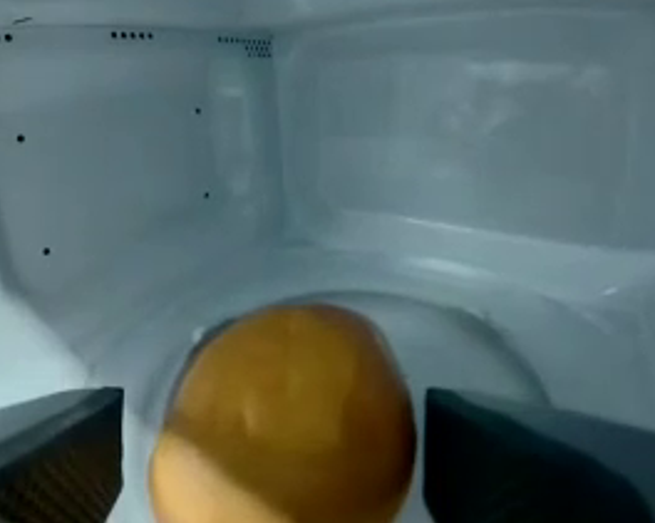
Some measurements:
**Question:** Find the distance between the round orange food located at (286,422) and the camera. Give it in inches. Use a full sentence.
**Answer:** The camera sees the round orange food located at (286,422) at a depth of 3.1 inches.

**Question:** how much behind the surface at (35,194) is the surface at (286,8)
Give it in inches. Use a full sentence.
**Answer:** Along the optical axis, the surface at (286,8) is offset behind the surface at (35,194) by 2.6 inches.

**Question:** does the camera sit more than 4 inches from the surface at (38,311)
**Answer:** yep

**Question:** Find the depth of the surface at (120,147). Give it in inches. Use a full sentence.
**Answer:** The depth of the surface at (120,147) is 7.5 inches.

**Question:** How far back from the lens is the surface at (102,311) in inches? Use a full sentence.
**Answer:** The estimated depth of the surface at (102,311) from the camera is 7.8 inches.

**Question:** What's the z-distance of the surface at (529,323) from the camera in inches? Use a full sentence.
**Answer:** From where the picture was taken, the surface at (529,323) is about 8.3 inches away.

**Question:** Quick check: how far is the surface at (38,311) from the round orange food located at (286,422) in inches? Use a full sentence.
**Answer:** Between the surface at (38,311) and the round orange food located at (286,422), the distance is 6.5 inches.

